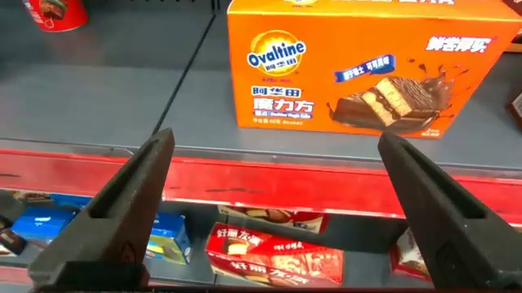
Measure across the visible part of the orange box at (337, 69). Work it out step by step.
Real size ≈ 17.4 cm
Opposite edges: (232, 69), (489, 69)
Size in the image = 489 - 232 = 257 px
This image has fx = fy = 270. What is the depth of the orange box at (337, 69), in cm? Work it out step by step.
Distance = focal length × real size / size in the image = 270 × 17.4 / 257 = 18.3 cm
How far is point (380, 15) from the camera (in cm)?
16.1
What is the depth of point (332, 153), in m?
0.217
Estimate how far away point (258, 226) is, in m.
0.611
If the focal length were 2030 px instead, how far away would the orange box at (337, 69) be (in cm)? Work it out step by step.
Distance = focal length × real size / size in the image = 2030 × 17.4 / 257 = 137.4 cm
